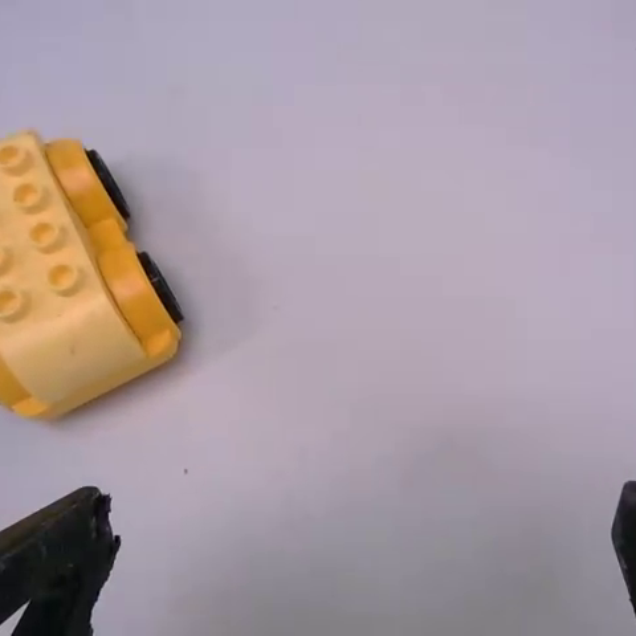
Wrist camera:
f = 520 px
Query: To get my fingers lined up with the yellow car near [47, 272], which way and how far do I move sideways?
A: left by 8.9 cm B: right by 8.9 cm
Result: A
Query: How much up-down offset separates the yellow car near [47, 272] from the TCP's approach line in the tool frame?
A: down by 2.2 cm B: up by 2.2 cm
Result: B
